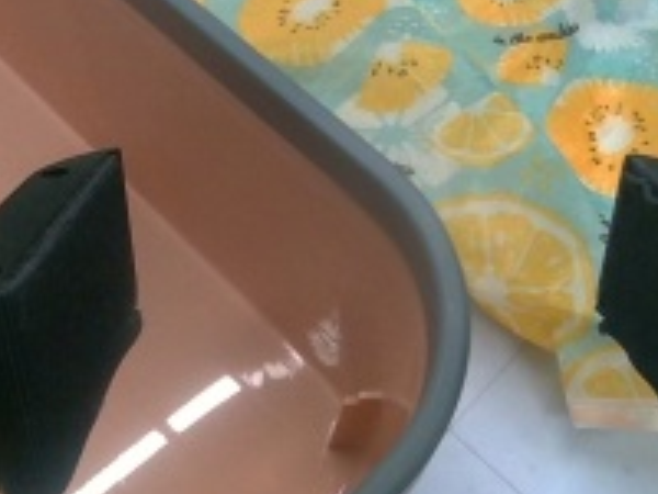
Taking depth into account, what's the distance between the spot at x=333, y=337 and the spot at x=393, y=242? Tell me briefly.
Best guess: 0.053m.

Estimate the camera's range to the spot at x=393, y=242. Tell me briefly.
0.124m or so.

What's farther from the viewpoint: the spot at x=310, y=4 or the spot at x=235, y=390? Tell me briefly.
Looks like the spot at x=310, y=4.

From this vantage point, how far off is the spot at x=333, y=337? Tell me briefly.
It's about 0.171m away.

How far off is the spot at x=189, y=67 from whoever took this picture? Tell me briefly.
The camera is 0.146m from the spot at x=189, y=67.

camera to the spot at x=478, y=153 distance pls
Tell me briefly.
Estimated at 0.209m.

